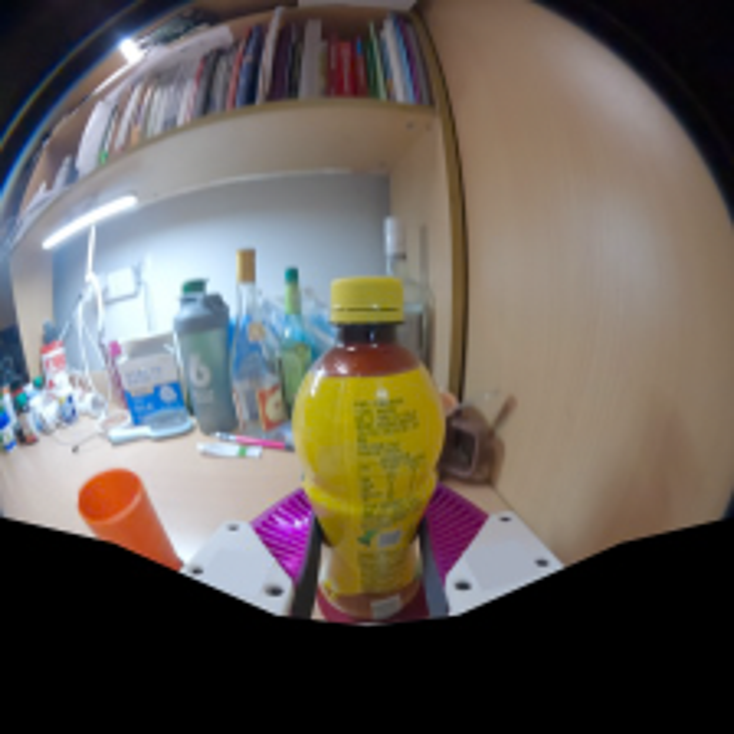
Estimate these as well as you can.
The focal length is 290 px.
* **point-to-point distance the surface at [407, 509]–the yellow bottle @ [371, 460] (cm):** 2.8
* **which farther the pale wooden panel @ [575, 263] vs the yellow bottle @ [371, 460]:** pale wooden panel
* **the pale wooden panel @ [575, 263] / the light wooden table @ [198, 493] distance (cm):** 43.3
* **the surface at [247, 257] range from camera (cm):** 34.2
